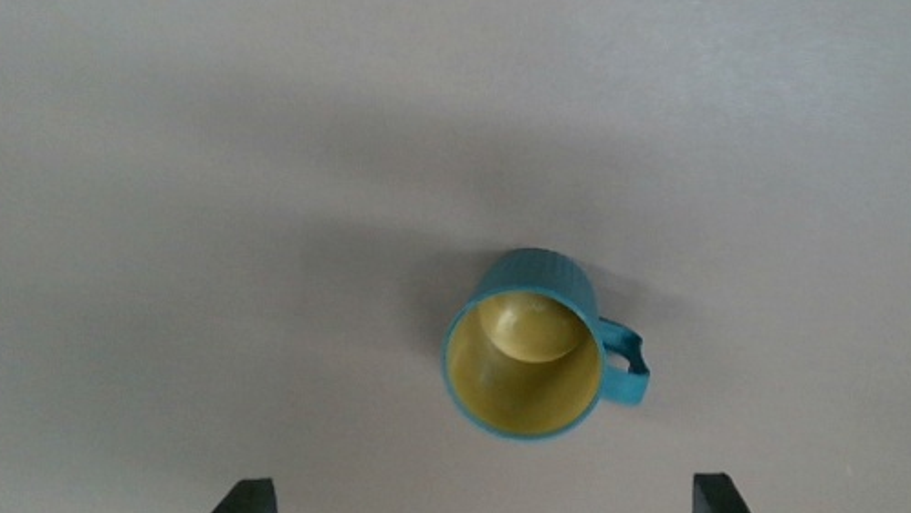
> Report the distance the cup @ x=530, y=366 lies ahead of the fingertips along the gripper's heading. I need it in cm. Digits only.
26.5
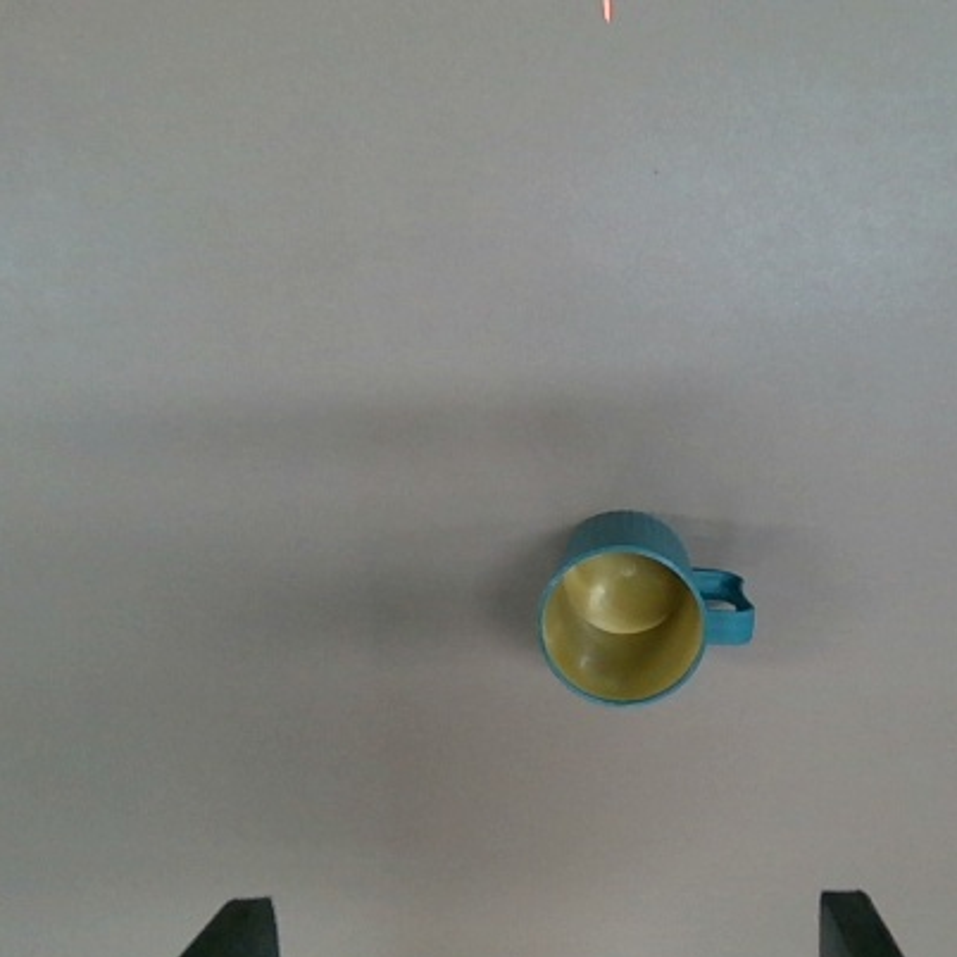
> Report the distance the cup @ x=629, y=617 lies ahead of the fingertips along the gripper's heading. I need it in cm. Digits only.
37.5
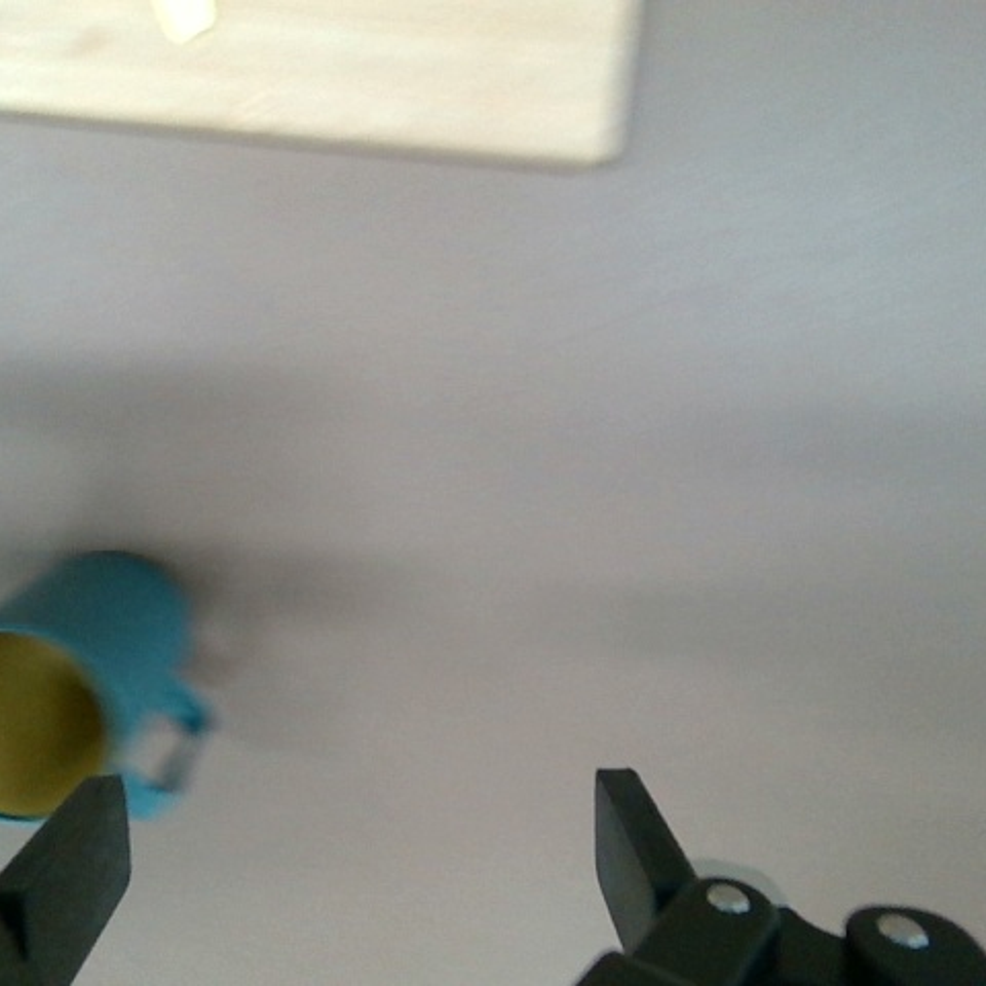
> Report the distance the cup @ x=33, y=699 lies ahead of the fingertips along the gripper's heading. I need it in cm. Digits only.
17.3
